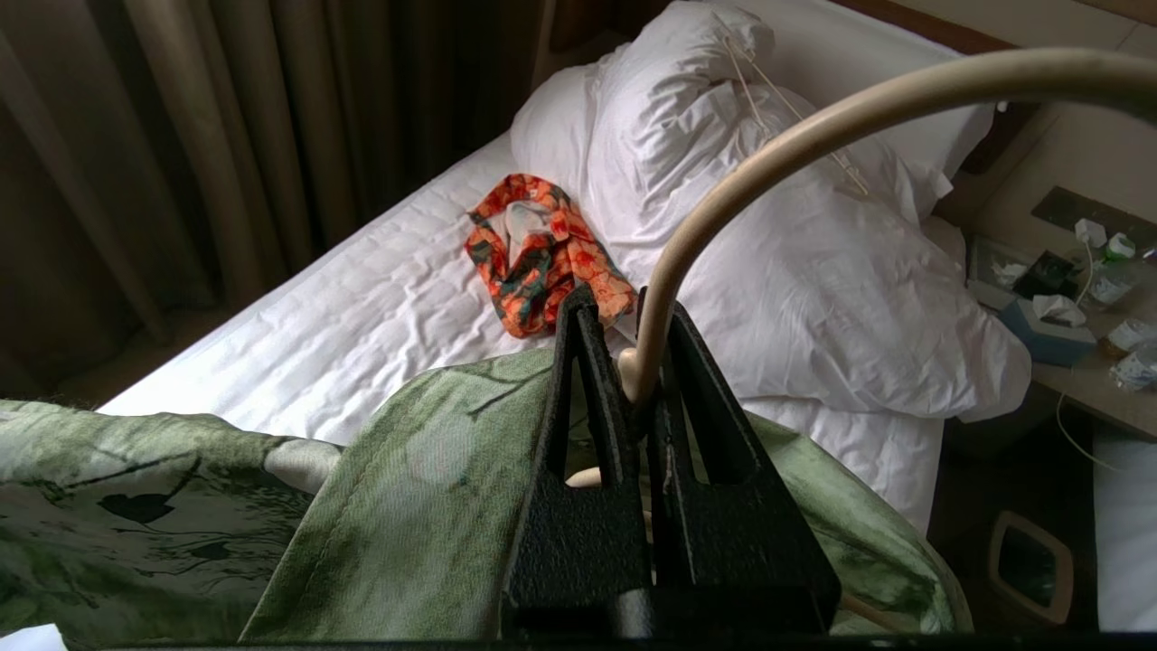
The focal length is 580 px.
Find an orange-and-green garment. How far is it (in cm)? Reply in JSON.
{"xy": [542, 263], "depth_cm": 106.0}
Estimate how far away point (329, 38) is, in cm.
162.0
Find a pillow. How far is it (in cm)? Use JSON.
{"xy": [768, 253], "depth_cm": 97.4}
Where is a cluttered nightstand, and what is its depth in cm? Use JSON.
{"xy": [1085, 362], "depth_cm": 141.1}
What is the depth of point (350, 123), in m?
1.785
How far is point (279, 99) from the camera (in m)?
1.570
